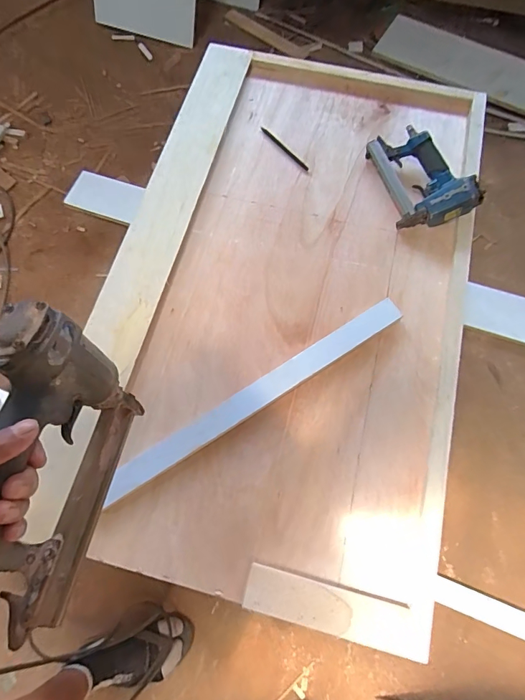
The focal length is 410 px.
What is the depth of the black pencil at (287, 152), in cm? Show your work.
Edge pixels: (260, 126), (308, 171)
True span parallel to the image plane ≈ 12.6 cm
Apparent span = sqrt((308 - 260)^2 + (171 - 126)^2) = 66 px
Depth = focal length * true span / apparent span = 410 * 12.6 / 66 = 78.3 cm
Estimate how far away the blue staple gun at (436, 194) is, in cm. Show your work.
Edge pixels: (407, 126), (449, 221)
True span parallel to the image plane ≈ 18.5 cm
Apparent span = sqrt((449 - 407)^2 + (221 - 126)^2) = 104 px
Depth = focal length * true span / apparent span = 410 * 18.5 / 104 = 72.9 cm
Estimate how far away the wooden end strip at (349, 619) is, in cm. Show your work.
Edge pixels: (244, 593), (431, 632)
True span parallel to the image plane ≈ 24.4 cm
Apparent span = sqrt((431 - 244)^2 + (632 - 593)^2) = 191 px
Depth = focal length * true span / apparent span = 410 * 24.4 / 191 = 52.4 cm
